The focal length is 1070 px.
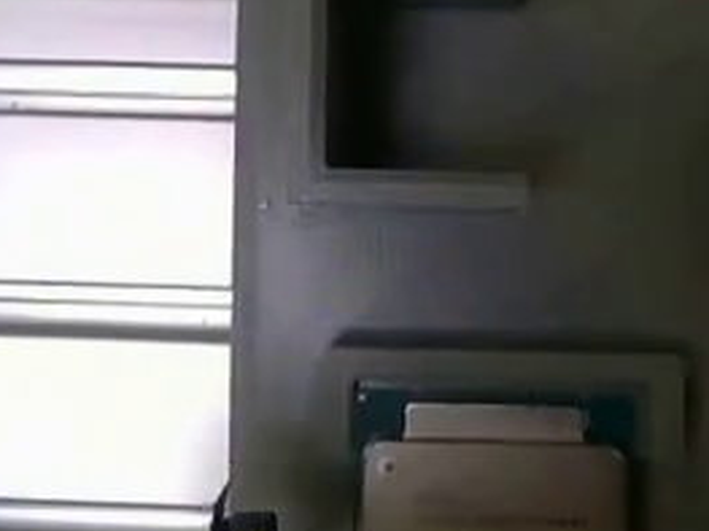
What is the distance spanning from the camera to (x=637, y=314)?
17.9cm

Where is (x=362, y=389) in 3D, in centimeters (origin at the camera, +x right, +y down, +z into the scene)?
(0.1, 2.0, 17.3)

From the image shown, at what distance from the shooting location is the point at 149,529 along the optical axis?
0.197m

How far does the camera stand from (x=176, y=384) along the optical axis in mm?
194

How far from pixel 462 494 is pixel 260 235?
2.15 inches

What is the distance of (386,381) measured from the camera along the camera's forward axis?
173 millimetres

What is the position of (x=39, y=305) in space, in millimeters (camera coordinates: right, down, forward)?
(-56, 7, 196)

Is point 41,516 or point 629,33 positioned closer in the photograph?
point 629,33

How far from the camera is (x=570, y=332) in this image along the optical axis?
180 millimetres

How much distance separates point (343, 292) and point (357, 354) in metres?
0.012

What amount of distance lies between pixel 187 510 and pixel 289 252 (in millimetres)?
52

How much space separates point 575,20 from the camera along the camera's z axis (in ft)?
0.580

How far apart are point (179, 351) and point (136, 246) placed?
0.066ft

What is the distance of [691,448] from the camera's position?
0.180 meters

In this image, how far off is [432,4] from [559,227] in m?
0.043

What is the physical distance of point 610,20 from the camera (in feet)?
0.578

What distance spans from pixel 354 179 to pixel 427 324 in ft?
0.146

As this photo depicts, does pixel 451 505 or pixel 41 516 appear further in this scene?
pixel 41 516

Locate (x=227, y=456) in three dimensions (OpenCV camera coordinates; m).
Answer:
(-0.022, 0.034, 0.193)

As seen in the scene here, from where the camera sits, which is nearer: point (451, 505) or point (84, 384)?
point (451, 505)

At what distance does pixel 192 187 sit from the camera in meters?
0.191
